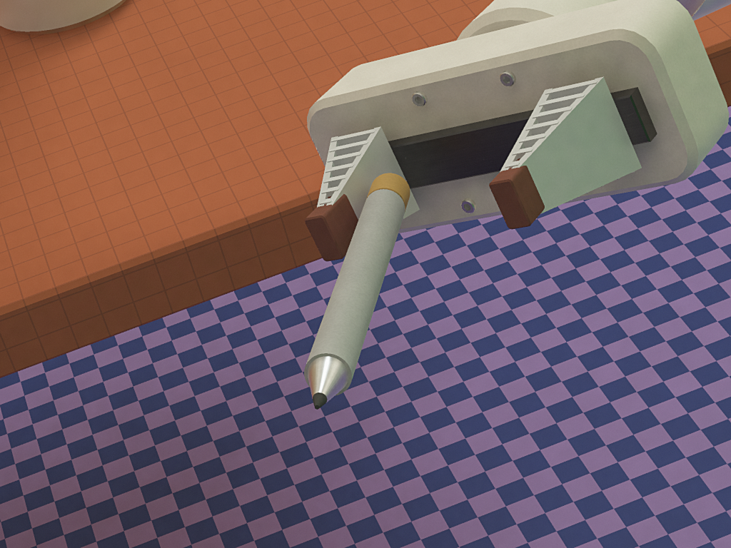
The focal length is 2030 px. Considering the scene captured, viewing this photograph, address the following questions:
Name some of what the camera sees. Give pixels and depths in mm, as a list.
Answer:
- marker (356, 290): 555 mm

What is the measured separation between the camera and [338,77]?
2.820 ft

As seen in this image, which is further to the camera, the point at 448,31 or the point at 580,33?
the point at 448,31

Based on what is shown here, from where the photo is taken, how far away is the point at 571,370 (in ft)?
6.696

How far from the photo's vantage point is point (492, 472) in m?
1.943

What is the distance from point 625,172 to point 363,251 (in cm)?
8.4

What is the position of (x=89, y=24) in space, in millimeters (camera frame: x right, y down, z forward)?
(-130, -118, 958)

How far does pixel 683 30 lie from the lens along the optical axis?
60.2 centimetres

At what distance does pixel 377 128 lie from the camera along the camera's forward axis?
0.645 metres

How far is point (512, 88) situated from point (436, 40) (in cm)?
25.2

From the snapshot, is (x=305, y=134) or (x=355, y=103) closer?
(x=355, y=103)

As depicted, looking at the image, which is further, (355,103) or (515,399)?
(515,399)

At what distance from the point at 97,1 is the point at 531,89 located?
0.388 meters

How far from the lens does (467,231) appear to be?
90.11 inches

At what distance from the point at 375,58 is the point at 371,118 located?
21.7cm

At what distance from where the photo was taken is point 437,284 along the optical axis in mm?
2218

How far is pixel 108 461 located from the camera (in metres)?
2.095

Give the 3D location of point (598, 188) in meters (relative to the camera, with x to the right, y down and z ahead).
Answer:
(0.072, -0.026, 0.622)
